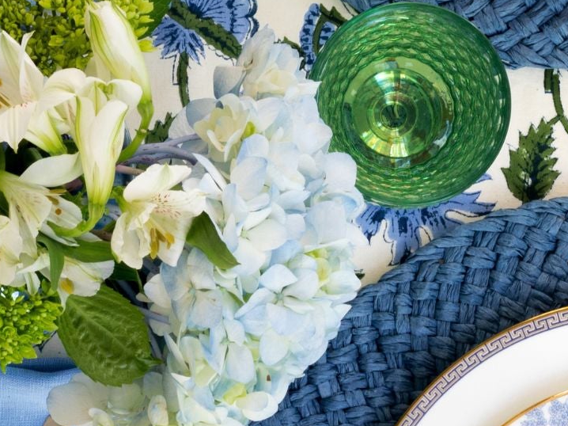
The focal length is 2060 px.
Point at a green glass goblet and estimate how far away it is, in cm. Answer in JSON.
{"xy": [414, 102], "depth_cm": 92.1}
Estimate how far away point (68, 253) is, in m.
0.721
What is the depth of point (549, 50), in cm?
94.7
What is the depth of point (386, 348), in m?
0.945
